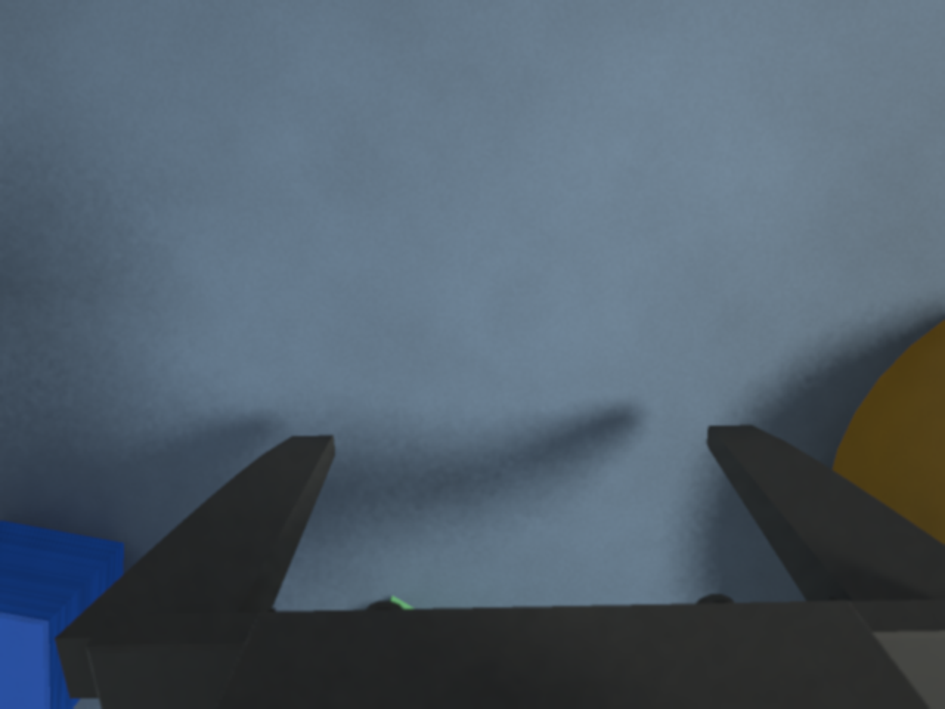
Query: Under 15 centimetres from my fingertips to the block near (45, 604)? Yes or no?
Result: Yes.
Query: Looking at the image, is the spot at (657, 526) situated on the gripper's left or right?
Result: right
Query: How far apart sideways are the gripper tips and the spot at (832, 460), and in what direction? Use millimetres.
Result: right: 73
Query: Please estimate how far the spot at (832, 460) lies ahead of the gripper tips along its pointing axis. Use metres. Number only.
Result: 0.023
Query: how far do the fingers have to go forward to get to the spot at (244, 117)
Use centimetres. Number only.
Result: 2.9
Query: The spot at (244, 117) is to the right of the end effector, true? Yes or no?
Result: No.
